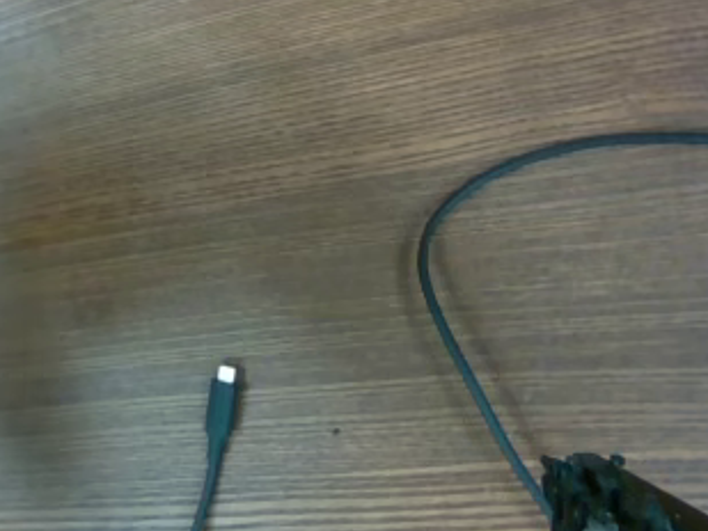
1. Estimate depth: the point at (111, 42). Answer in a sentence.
The camera is separated from the point at (111, 42) by 333 millimeters.
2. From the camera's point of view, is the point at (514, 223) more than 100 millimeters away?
yes
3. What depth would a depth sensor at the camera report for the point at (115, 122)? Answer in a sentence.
Along the camera's viewing axis, the point at (115, 122) is 331 millimeters out.
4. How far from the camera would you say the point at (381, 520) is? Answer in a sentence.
The point at (381, 520) sits 311 millimeters from the camera.
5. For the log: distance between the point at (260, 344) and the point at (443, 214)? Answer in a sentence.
The point at (443, 214) lies at a distance from the point at (260, 344) of about 93 millimeters.
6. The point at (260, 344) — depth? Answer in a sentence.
The camera is separated from the point at (260, 344) by 319 millimeters.
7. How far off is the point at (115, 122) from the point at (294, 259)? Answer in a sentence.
distance from the point at (294, 259) to the point at (115, 122) is roughly 107 millimeters
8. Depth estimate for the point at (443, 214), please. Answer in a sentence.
In this image, the depth of the point at (443, 214) is roughly 309 millimeters.
